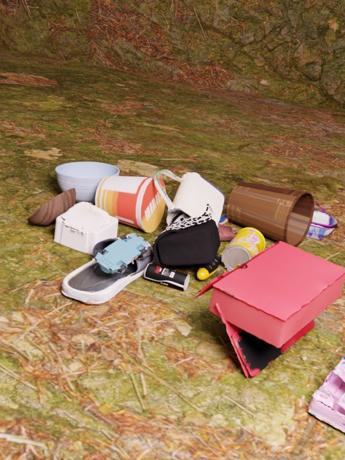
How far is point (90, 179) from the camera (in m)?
1.352
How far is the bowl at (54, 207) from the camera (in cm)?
123.1
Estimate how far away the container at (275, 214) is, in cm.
136.9
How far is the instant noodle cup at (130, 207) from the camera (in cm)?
130.6
